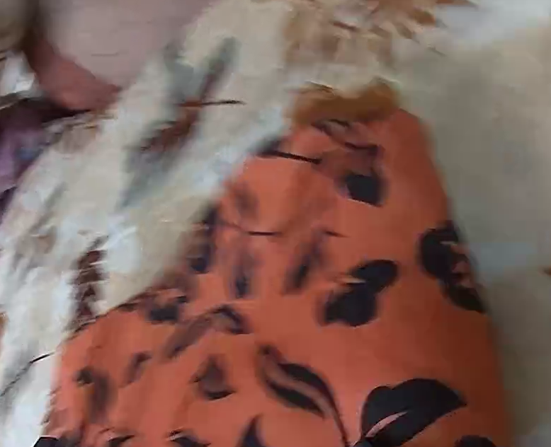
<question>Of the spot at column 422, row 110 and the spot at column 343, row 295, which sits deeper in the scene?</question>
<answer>The spot at column 422, row 110</answer>
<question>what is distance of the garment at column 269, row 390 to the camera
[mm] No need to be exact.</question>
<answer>Roughly 132 mm</answer>
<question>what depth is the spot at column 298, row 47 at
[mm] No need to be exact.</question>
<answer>Roughly 272 mm</answer>
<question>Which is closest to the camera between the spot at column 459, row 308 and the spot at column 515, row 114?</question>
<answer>The spot at column 459, row 308</answer>
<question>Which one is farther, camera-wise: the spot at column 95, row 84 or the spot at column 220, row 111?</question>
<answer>The spot at column 95, row 84</answer>
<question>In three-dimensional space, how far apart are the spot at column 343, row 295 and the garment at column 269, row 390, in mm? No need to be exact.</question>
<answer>Roughly 39 mm</answer>
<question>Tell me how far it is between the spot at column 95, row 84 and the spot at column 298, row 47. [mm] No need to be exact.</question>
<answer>Roughly 335 mm</answer>
